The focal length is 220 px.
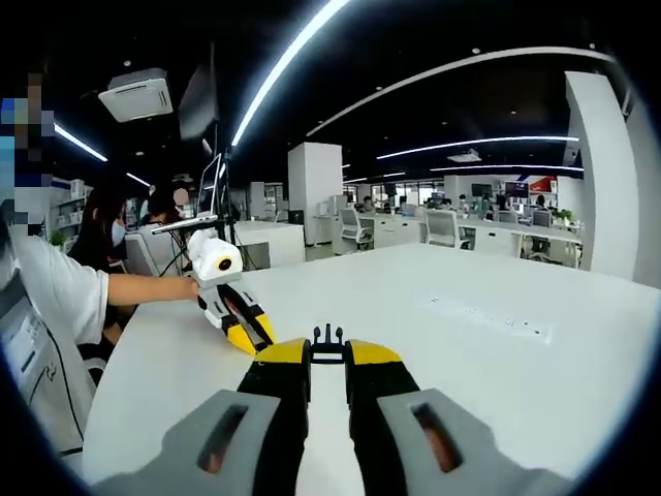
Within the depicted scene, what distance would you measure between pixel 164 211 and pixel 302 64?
249.4 cm

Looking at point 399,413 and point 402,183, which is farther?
point 402,183

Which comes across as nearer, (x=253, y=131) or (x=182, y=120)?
(x=182, y=120)

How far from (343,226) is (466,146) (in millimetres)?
3698

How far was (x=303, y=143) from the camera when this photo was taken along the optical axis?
4794 mm

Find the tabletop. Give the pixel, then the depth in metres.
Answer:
(496, 351), 0.209 metres

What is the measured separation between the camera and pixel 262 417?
0.045 m

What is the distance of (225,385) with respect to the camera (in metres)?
0.197

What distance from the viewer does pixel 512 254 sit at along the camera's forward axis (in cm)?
163.2

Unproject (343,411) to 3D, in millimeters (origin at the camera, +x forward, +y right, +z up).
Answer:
(169, 13, -161)

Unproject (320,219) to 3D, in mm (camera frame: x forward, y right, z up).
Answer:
(4822, -204, 638)

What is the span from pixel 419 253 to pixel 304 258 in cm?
161.2

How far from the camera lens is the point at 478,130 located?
327.4cm

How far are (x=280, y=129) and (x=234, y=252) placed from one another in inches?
190.66

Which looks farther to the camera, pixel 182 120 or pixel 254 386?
pixel 182 120

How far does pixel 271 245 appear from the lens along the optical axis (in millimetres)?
2128

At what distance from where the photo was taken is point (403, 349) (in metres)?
0.263

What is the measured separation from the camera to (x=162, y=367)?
0.660 ft
